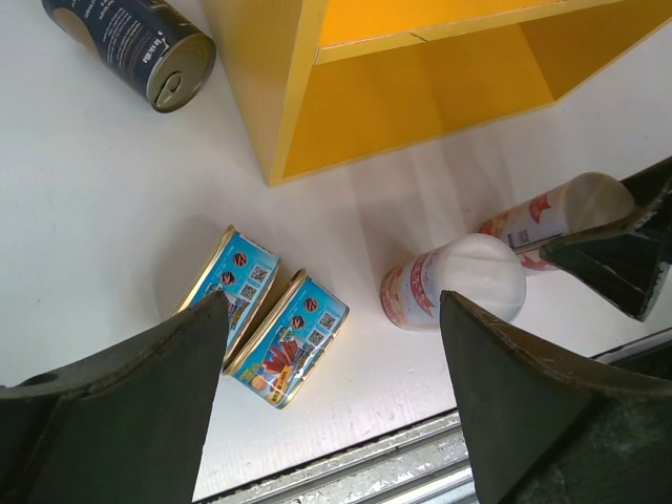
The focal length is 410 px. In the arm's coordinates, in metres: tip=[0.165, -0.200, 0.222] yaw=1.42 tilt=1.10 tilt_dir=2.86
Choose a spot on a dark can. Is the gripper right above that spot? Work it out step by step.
Dark can: at (143, 39)
Where the gripper would land: (283, 321)
Offset right in the picture ≈ -0.110 m
Offset up in the picture ≈ 0.203 m
Picture right, in the arm's axes = (cos(yaw), sin(yaw)) = (cos(1.42), sin(1.42)) = (0.150, 0.989)
Picture up, in the arm's axes = (-sin(yaw), cos(yaw)) = (-0.989, 0.150)
Move = offset right · picture right + offset up · picture up = -0.110 · (0.150, 0.989) + 0.203 · (-0.989, 0.150) = (-0.217, -0.078) m
Goal = tip + move = (0.165, -0.200) + (-0.217, -0.078) = (-0.052, -0.278) m
Length of the move = √((-0.217)² + (-0.078)²) = 0.231 m
Lined up (within 0.02 m)? 0.231 ≥ 0.02, so no
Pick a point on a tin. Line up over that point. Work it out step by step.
Tin: at (284, 351)
Where the gripper would land: (283, 321)
Offset right in the picture ≈ 0.001 m
Offset up in the picture ≈ -0.022 m
Picture right, in the arm's axes = (cos(yaw), sin(yaw)) = (cos(1.42), sin(1.42)) = (0.150, 0.989)
Picture up, in the arm's axes = (-sin(yaw), cos(yaw)) = (-0.989, 0.150)
Move = offset right · picture right + offset up · picture up = 0.001 · (0.150, 0.989) + (-0.022) · (-0.989, 0.150) = (0.022, -0.002) m
Goal = tip + move = (0.165, -0.200) + (0.022, -0.002) = (0.187, -0.202) m
Length of the move = √(0.022² + (-0.002)²) = 0.022 m
Lined up before moving (within 0.02 m)? 0.022 ≥ 0.02, so no
